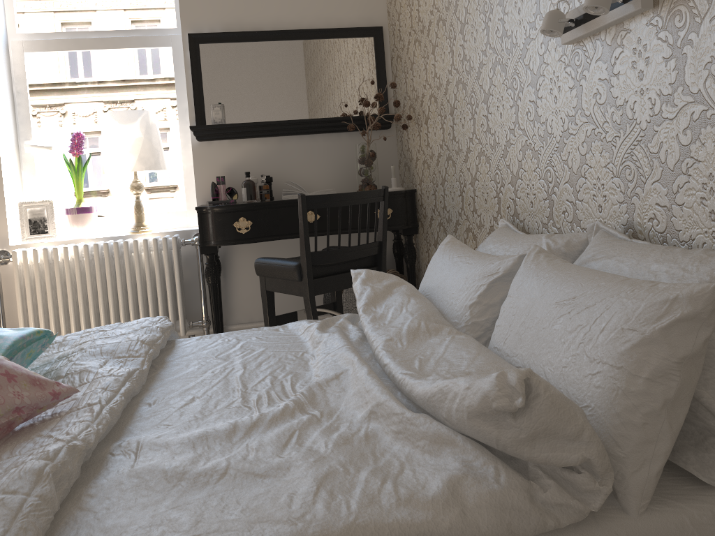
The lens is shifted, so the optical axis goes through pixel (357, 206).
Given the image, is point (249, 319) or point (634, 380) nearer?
point (634, 380)

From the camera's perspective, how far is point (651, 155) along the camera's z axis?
1.28 m

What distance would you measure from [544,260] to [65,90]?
3.06 meters

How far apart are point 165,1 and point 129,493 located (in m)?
3.19

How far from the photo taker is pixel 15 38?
3.39m

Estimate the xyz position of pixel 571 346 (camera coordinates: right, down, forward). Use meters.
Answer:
(0.34, 0.22, 0.98)

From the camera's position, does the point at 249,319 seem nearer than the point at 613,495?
No

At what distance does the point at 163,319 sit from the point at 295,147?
1.76 metres

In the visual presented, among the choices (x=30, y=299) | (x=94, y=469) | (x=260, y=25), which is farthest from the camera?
(x=260, y=25)

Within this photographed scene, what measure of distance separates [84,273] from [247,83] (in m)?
1.30

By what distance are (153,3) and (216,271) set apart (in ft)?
5.36

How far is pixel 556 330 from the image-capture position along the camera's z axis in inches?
40.7

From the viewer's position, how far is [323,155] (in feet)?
11.2

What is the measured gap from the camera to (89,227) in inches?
129

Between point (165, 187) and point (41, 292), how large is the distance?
86cm

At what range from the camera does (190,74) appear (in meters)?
3.29

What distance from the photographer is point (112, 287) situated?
3.11m

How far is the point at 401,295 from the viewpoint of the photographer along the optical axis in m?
1.63

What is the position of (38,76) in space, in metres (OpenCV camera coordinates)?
(-1.76, -0.72, 3.40)

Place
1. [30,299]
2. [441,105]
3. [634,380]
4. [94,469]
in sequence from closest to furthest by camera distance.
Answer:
1. [634,380]
2. [94,469]
3. [441,105]
4. [30,299]

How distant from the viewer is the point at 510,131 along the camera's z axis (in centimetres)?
197

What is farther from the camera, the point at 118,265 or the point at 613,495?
the point at 118,265

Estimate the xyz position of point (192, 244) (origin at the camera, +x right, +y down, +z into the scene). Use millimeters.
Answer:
(-861, 201, 3213)
